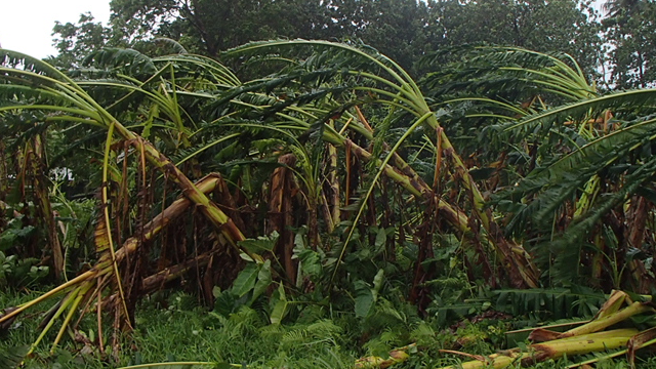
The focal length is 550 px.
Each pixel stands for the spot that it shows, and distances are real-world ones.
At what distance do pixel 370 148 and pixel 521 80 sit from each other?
986mm

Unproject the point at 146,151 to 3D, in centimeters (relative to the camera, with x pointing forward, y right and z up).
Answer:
(267, -88, 16)

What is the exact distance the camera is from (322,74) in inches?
113

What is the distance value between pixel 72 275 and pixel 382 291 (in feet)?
8.48

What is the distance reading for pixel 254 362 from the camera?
2.30 m

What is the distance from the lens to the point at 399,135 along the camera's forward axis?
3.54 meters

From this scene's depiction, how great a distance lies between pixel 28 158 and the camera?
11.4 feet

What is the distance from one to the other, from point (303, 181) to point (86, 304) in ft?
4.97

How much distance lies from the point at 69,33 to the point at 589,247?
87.4 feet

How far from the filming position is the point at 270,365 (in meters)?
2.28

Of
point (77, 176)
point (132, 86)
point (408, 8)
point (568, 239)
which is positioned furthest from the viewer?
point (408, 8)

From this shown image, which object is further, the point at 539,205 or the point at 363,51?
the point at 363,51

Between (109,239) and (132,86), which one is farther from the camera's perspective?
(132,86)

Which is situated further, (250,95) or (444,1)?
(444,1)

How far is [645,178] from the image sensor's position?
207 centimetres

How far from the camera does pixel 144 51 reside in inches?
546

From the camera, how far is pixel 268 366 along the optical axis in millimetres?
2303

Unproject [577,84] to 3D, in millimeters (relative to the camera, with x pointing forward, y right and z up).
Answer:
(3445, 1573, 630)

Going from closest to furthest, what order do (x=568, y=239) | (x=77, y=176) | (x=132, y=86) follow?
(x=568, y=239) → (x=132, y=86) → (x=77, y=176)

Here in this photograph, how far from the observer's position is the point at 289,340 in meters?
2.50

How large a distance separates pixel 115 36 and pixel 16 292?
1814 centimetres

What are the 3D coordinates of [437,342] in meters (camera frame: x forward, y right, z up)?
(2.30, 0.45, -0.66)

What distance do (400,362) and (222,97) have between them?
171 cm
